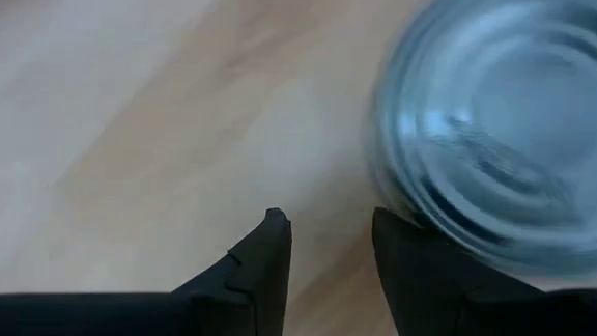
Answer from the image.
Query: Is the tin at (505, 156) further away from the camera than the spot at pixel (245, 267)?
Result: Yes.
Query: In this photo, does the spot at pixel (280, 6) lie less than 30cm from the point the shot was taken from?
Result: Yes.
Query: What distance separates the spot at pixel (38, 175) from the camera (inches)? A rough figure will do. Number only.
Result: 5
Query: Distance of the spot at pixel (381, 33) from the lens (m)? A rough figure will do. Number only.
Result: 0.13
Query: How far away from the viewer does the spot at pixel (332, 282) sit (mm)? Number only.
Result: 121
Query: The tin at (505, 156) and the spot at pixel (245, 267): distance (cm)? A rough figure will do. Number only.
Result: 7
